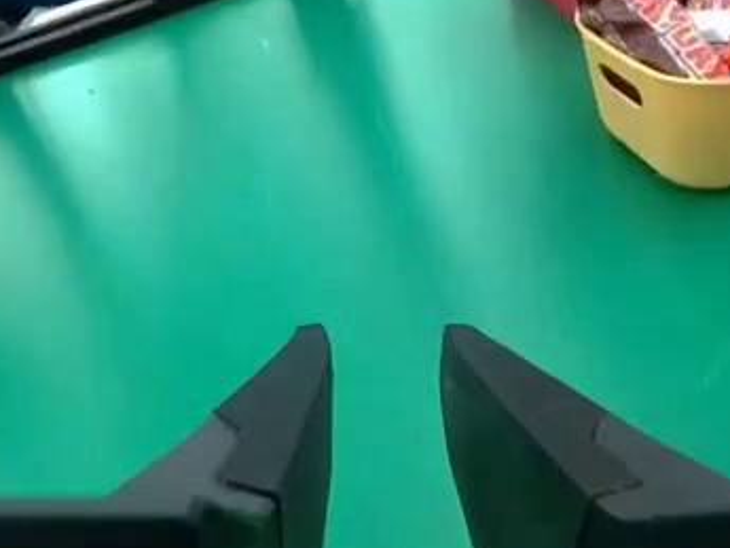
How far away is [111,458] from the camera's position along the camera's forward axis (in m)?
0.27

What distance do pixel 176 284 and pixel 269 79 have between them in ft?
0.69

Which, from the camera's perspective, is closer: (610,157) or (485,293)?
(485,293)

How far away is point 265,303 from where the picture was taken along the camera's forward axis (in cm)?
31.3

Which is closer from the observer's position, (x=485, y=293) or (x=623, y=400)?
(x=623, y=400)

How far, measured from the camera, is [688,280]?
263 millimetres

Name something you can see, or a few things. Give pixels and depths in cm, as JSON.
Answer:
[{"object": "yellow plastic tray", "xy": [703, 136], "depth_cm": 27.0}]

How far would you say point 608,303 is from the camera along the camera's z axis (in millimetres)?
264

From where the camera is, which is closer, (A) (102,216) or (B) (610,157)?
(B) (610,157)

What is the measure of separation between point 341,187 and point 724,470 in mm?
221

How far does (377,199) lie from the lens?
34.9 centimetres

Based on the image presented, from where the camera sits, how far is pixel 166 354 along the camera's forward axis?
304mm

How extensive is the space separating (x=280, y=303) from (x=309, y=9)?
35.4 cm

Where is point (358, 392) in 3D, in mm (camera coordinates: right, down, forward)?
(-3, 45, 262)

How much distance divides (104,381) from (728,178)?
0.908 feet

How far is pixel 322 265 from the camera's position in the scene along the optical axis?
1.056 ft

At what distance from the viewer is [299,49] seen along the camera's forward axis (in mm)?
515

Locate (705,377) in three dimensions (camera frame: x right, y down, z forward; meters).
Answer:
(0.111, 0.034, 0.232)
